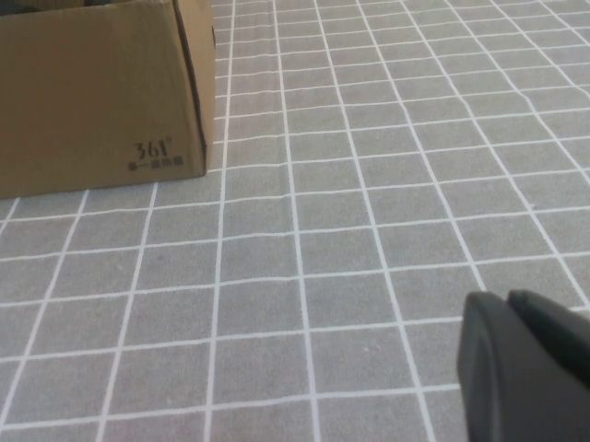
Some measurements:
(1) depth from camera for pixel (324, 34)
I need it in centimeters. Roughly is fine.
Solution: Roughly 59 centimeters.
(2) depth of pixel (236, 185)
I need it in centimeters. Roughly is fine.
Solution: It's roughly 39 centimeters from the lens.
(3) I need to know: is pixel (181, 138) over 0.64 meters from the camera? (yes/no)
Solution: No
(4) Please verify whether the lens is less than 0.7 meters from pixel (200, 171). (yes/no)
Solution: Yes
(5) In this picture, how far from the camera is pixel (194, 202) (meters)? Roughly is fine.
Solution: Estimated at 0.38 meters.
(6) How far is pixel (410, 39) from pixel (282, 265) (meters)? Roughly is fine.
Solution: It comes to 0.35 meters.
